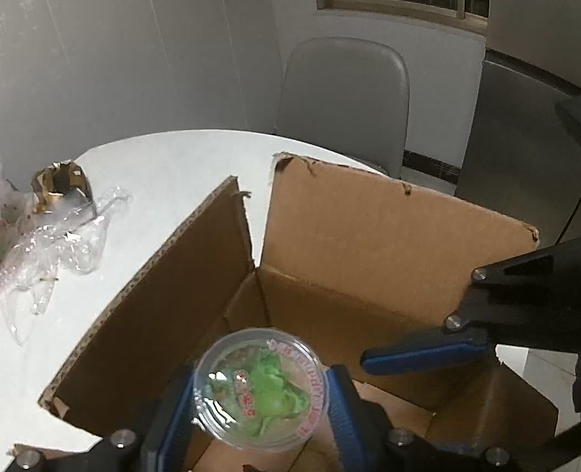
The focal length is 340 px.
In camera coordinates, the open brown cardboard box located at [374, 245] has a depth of 7.0 in.
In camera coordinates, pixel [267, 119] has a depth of 76.5 in.
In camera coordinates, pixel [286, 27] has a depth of 66.3 in.
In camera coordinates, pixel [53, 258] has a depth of 15.1 in.
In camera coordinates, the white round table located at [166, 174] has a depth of 20.5 in.
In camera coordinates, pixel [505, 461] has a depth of 2.3 in.
